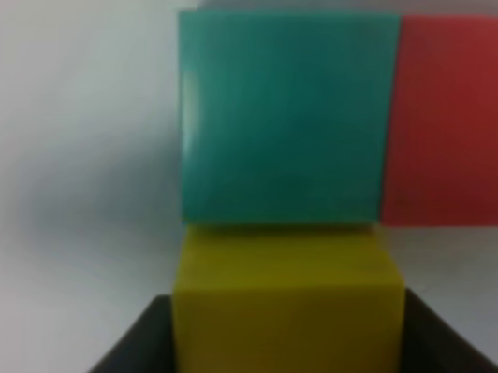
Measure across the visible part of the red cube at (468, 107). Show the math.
Actual span ≈ 4.1 cm
Edges: (468, 16), (468, 225)
Span in pixels = 225 − 16 = 209 px
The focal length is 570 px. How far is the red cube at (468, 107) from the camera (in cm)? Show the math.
Depth = focal length × actual span / span in pixels = 570 × 4.1 / 209 = 11.2 cm
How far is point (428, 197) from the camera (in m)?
0.116
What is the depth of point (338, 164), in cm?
11.5
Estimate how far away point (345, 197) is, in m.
0.116
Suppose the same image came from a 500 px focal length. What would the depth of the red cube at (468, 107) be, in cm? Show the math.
Depth = focal length × actual span / span in pixels = 500 × 4.1 / 209 = 9.8 cm
